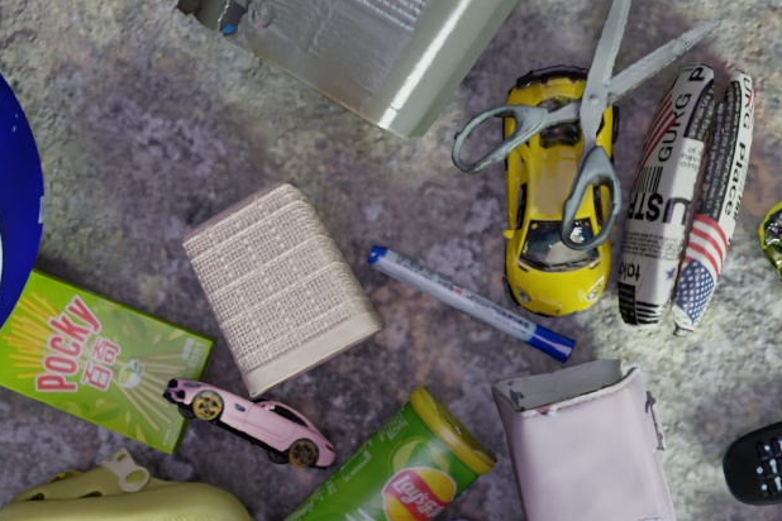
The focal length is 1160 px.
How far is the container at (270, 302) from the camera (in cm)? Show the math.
Opposite edges: (233, 205), (319, 364)
Physical span ≈ 11.6 cm
Span in the image = √((319 − 233)² + (364 − 205)²) = 181 px
Distance = focal length × physical span ÷ span in the image = 1160 × 11.6 ÷ 181 = 74.3 cm
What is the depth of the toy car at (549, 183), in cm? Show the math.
Opposite edges: (563, 65), (556, 317)
Physical span ≈ 15.8 cm
Span in the image = √((563 − 556)² + (317 − 65)²) = 252 px
Distance = focal length × physical span ÷ span in the image = 1160 × 15.8 ÷ 252 = 72.7 cm
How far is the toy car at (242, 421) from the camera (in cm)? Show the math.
Opposite edges: (170, 379), (331, 464)
Physical span ≈ 12.0 cm
Span in the image = √((331 − 170)² + (464 − 379)²) = 182 px
Distance = focal length × physical span ÷ span in the image = 1160 × 12.0 ÷ 182 = 76.5 cm
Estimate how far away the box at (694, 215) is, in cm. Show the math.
Opposite edges: (710, 66), (640, 326)
Physical span ≈ 16.3 cm
Span in the image = √((710 − 640)² + (326 − 66)²) = 269 px
Distance = focal length × physical span ÷ span in the image = 1160 × 16.3 ÷ 269 = 70.3 cm
